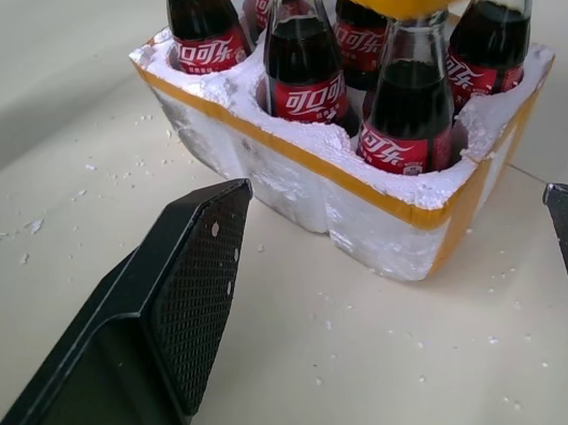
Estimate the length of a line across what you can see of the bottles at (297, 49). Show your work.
Real size: about 4.2 cm
Opposite edges: (264, 50), (339, 48)
Apparent size = sqrt((339 - 264)^2 + (50 - 48)^2) = 75 px
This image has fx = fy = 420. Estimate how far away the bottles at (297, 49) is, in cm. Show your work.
Distance = focal length * real size / apparent size = 420 * 4.2 / 75 = 23.5 cm
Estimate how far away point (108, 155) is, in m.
0.388
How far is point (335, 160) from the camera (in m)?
0.221
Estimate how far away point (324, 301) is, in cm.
28.2
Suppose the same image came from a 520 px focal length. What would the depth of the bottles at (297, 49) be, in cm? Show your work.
Distance = focal length * real size / apparent size = 520 * 4.2 / 75 = 29.1 cm
